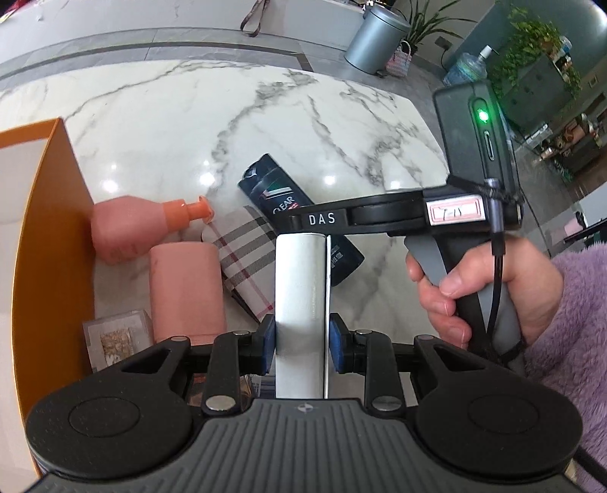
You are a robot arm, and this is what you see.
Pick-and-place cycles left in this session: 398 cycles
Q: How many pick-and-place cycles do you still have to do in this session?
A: 398 cycles
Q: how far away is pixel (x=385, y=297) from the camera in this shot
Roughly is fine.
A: approx. 28 cm
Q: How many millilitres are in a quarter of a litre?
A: 250 millilitres
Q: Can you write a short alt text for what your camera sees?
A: A black gripper reaches over a marble-patterned table with assorted small items while a person holds another device nearby.
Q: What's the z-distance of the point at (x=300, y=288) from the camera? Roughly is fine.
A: approx. 13 cm
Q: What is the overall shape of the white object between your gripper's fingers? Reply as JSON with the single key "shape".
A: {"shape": "long and narrow"}
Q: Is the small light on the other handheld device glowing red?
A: No, the light is glowing green.
